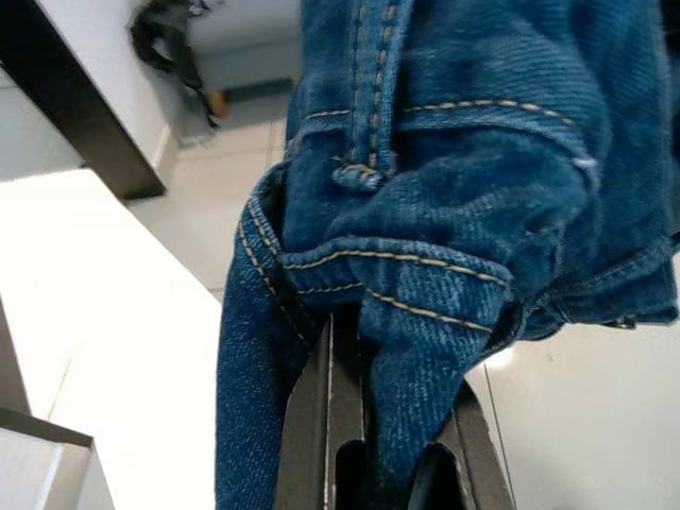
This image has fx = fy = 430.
(1) Less than 6 centimeters from the camera: is that where the point at (426, 181) is? (Y/N)
Solution: N.
(2) Please report the distance between the lens and the point at (510, 214). Tell me briefly.
Solution: 7.1 centimeters or so.
(3) How far is the point at (617, 210) from me, looking through this camera? Tell me briefly.
Solution: Close to 10.3 centimeters.
(4) What depth would a depth sensor at the camera report for the point at (333, 140)? Tell me briefly.
Solution: About 9.4 centimeters.
(5) is the point at (86, 66) closer than 44 centimeters to the camera
(Y/N)
Solution: N.
(6) What is the depth value of the point at (459, 320)? Tell me briefly.
Solution: Somewhere near 6.8 centimeters.
(7) Work out how far the point at (459, 320) is from the point at (86, 66). Tell me briefly.
Solution: They're about 130.7 centimeters apart.
